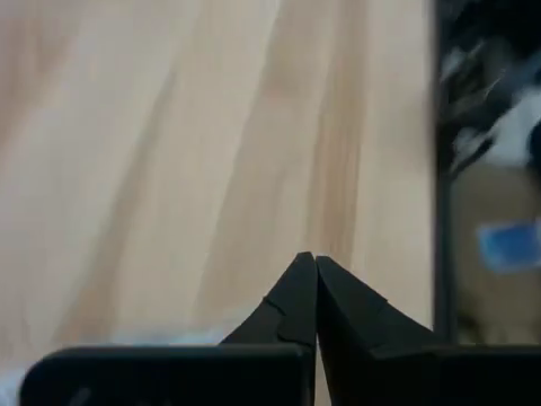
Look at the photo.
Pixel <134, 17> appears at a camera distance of 0.195 m.
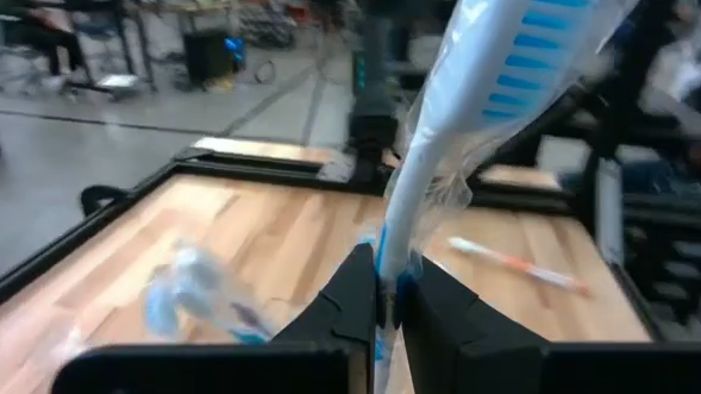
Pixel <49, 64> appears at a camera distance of 4.099 m.
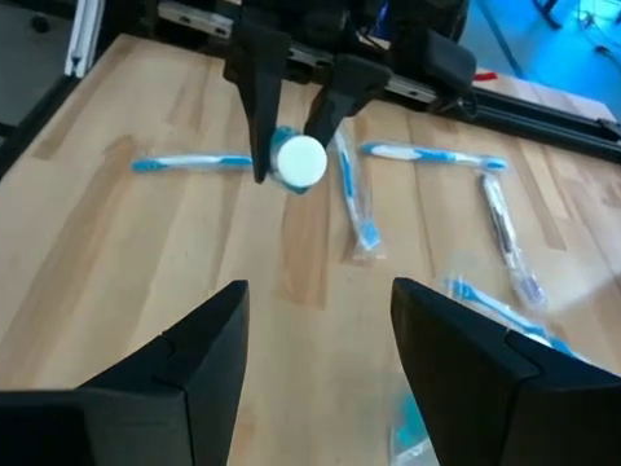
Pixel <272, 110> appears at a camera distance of 0.222 m.
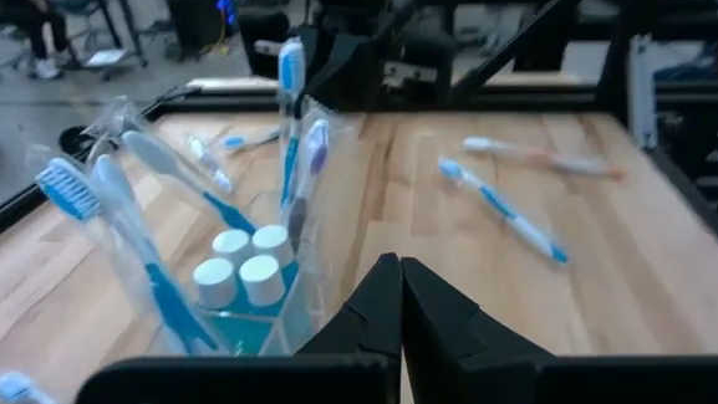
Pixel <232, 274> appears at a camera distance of 0.234 m.
